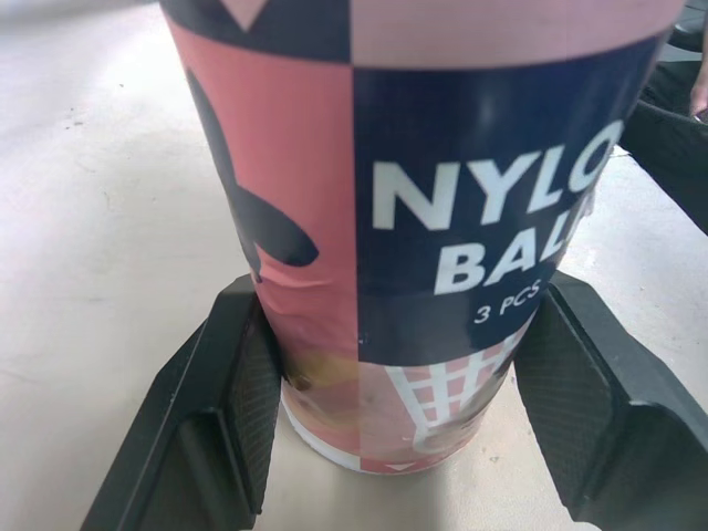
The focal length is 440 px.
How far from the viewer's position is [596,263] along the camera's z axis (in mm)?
136

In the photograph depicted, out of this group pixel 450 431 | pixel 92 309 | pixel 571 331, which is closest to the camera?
pixel 571 331

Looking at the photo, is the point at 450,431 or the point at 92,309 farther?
the point at 92,309

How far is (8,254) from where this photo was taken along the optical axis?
0.460 feet

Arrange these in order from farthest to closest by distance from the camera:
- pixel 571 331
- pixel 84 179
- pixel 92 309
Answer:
pixel 84 179 → pixel 92 309 → pixel 571 331

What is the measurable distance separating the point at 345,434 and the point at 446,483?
25 mm

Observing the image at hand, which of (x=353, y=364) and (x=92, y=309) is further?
(x=92, y=309)

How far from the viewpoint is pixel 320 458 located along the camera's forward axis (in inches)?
3.66

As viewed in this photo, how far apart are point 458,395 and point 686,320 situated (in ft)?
0.298

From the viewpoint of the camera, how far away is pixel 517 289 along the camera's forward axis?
5.7 cm

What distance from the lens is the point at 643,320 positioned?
0.396ft

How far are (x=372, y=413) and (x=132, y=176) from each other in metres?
0.148

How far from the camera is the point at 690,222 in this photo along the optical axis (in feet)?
0.507

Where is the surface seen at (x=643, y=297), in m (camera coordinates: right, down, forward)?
(0.085, 0.010, 0.127)

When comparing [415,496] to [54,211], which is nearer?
[415,496]

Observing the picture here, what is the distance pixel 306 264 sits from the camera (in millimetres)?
55

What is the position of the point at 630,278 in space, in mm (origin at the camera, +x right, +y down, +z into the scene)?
(85, 4, 132)

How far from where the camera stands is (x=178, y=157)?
0.598ft

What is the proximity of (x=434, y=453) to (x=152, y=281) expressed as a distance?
0.311ft

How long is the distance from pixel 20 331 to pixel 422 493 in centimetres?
11.5

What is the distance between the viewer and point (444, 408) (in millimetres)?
74

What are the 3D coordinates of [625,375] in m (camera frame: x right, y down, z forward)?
(0.036, 0.015, 0.057)
